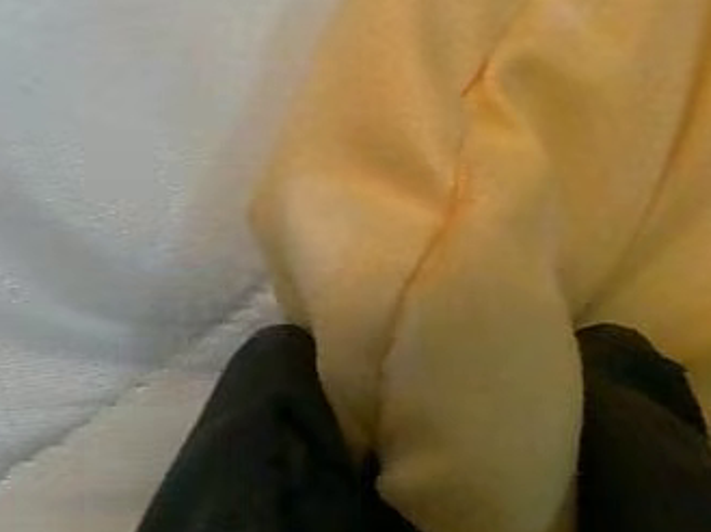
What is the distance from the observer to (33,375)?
0.302 feet

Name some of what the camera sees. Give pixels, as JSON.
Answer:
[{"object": "yellow fabric", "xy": [461, 366]}]

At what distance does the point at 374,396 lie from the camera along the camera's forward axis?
70 millimetres

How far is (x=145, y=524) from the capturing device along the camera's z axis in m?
0.068

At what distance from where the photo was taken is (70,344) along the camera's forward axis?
0.095 metres

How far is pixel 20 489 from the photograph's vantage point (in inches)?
3.58

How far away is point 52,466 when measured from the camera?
3.56 inches

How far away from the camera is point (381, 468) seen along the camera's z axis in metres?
0.067

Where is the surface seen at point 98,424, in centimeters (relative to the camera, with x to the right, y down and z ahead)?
(-2.7, 1.7, 9.2)

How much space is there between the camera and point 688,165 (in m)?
0.086
